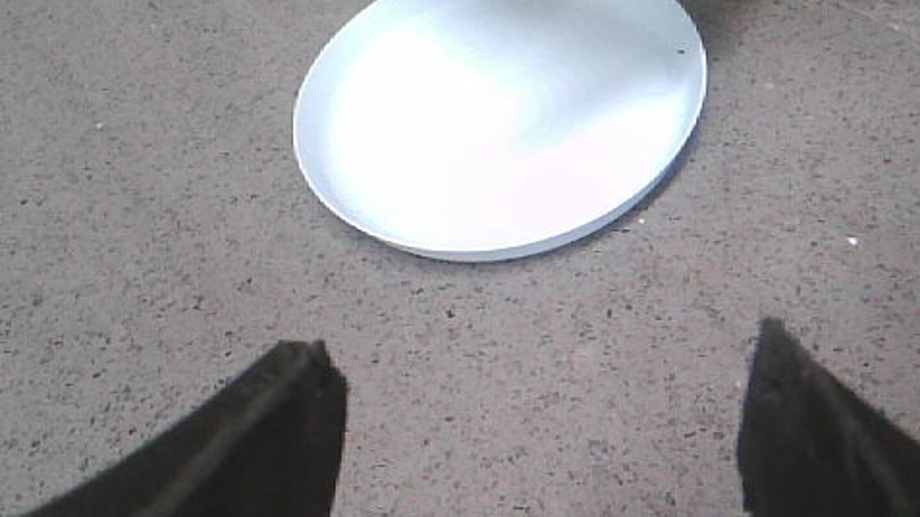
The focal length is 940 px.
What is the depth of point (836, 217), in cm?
36.4
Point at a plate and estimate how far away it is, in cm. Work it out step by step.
Pixel: (512, 95)
Endpoints: (296, 107), (701, 107)
Apparent span = 701 − 296 = 405 px
Actual span ≈ 17.9 cm
Depth = focal length × actual span ÷ apparent span = 940 × 17.9 ÷ 405 = 41.5 cm
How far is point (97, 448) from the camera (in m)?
0.35
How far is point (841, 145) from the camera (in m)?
0.39
